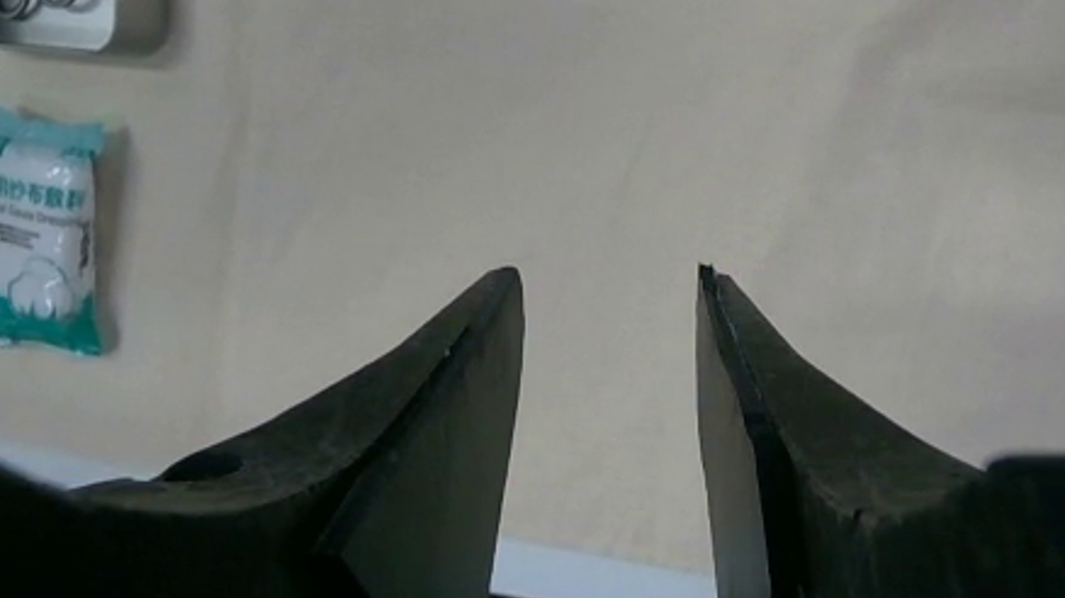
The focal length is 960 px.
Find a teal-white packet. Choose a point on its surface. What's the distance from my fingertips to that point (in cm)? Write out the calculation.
Where the fingertips would meet: at (605, 294), depth ≈ 14.9 cm
Teal-white packet: at (27, 263), depth ≈ 38.5 cm
Forward = object depth - fingertip depth = 38.5 - 14.9 = 23.6 cm
Right of the fingertips ≈ -24.4 cm
Down from the fingertips ≈ 1.8 cm
Straight-line distance = √(forward² + right² + down²) = √(23.6² + (-24.4)² + 1.8²) = 34.0 cm
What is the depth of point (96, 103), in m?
0.40
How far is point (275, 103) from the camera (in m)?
0.38
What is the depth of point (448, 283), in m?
0.38
